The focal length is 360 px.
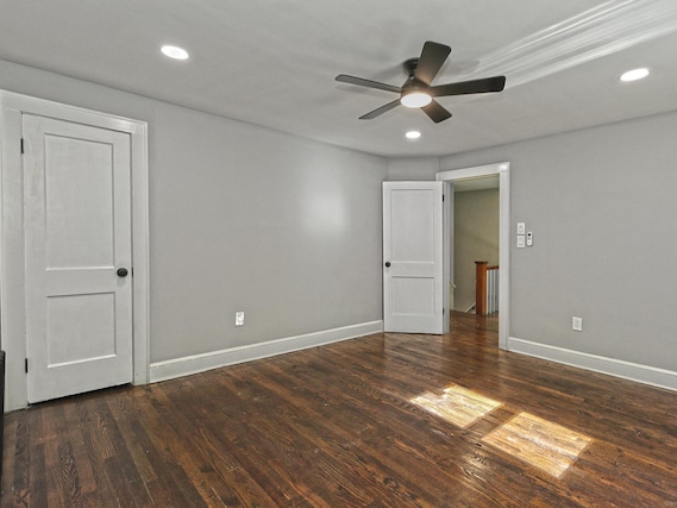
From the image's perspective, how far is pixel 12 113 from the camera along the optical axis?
2.60 meters

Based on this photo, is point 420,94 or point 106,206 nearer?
point 420,94

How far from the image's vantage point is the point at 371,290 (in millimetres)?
5042

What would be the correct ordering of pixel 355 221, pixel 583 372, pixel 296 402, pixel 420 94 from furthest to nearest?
1. pixel 355 221
2. pixel 583 372
3. pixel 296 402
4. pixel 420 94

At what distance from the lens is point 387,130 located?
12.7 feet

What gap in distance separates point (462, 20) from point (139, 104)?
2.69 metres

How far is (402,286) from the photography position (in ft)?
16.6

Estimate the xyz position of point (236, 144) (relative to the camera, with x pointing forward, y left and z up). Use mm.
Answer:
(3706, 1052, 1129)

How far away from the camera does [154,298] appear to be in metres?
3.24

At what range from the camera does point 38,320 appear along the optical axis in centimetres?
275

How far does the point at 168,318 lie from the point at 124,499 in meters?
1.74

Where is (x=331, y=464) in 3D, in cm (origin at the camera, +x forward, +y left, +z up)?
(204, 4, -120)

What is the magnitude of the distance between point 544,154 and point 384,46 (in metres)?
2.67

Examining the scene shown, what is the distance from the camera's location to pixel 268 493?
181 centimetres

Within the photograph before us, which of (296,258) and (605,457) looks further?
(296,258)

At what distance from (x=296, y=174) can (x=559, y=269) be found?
3152mm

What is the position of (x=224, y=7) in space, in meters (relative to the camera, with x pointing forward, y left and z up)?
(1.93, 0.61, 1.32)

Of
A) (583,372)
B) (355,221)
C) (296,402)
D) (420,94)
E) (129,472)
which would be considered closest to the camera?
(129,472)

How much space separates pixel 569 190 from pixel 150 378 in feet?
15.0

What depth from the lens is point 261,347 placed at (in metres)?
3.92

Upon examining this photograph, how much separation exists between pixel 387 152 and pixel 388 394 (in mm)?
3205

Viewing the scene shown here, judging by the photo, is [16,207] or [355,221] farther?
[355,221]

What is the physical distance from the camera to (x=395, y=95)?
2.99 meters
